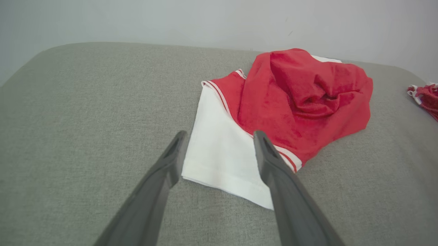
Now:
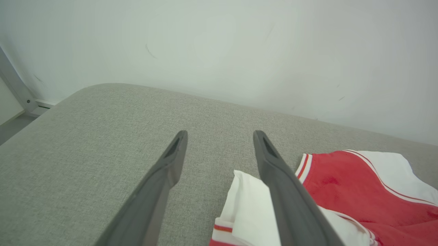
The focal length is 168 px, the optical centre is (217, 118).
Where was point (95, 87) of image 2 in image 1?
[52, 49]
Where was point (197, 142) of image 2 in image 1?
[165, 74]
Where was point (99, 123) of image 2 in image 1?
[69, 73]
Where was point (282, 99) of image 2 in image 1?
[237, 42]
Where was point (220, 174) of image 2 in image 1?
[188, 90]
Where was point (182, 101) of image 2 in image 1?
[144, 48]
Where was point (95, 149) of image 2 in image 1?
[75, 91]
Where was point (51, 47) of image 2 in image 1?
out of view
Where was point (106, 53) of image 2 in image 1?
[50, 17]
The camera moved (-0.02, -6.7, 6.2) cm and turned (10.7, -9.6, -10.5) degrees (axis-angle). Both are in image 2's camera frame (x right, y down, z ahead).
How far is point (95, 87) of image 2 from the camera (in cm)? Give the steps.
Match in image 1: (52, 49)
Lens distortion: too large to triangulate
Estimated depth ~ 34.7 cm
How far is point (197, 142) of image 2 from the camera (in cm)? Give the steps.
Match in image 1: (165, 74)
Lens distortion: small
With the camera's turn undone = (165, 74) rotated by (-10.7, 9.6, 10.5) degrees = (201, 101)
Parallax in y = 101 - 142 = -41 px
Pixels from centre = 101 - 118 = -17 px
Depth = (focal length * move down - pixels from centre * move ahead) / parallax = (168 * (-6.7) - (-17) * 6.2) / (-41) = (-1125.6 - (-105.4)) / (-41) = -1020.2 / (-41) = 24.9 cm
